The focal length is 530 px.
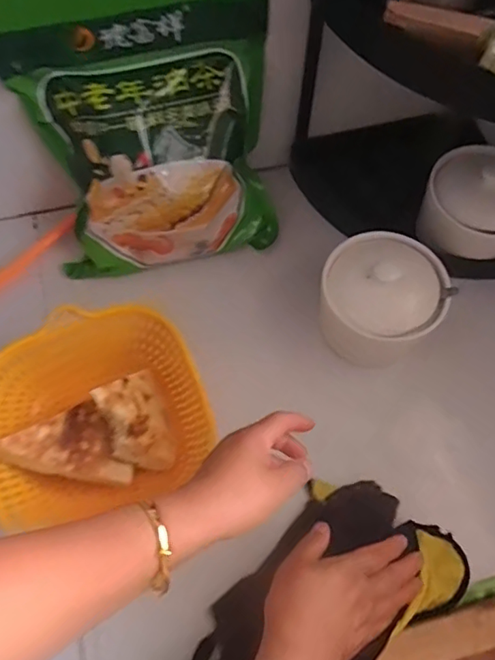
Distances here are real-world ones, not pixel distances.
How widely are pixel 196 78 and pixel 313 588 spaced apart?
0.483m

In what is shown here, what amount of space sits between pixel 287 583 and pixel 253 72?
19.42 inches

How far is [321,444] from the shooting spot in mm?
747

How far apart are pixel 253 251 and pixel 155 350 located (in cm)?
18.1

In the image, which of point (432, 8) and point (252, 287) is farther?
point (252, 287)

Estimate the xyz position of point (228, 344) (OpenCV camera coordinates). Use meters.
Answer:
(-0.025, 0.019, 0.696)

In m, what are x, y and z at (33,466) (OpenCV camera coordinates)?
(-0.194, 0.123, 0.479)

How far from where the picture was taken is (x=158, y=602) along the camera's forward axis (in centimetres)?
48.3

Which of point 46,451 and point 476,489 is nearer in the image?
point 46,451

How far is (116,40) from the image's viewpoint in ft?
1.631

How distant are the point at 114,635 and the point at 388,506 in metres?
0.279

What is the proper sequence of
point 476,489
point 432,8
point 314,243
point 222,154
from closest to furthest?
point 432,8 → point 222,154 → point 314,243 → point 476,489

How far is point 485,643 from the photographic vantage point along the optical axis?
44.9cm

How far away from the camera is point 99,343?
0.555 m

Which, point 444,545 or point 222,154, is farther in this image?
point 222,154

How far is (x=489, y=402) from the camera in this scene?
77.5cm

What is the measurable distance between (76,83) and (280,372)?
414 millimetres

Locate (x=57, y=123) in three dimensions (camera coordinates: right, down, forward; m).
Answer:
(-0.193, -0.210, 0.538)

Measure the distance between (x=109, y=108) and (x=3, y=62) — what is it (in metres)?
0.105

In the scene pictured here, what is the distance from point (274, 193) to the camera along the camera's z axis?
63.5cm

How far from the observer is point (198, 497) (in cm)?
35.5

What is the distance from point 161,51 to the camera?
52.1 centimetres

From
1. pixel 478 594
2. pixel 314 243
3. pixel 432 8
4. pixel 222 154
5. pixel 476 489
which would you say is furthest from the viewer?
pixel 476 489
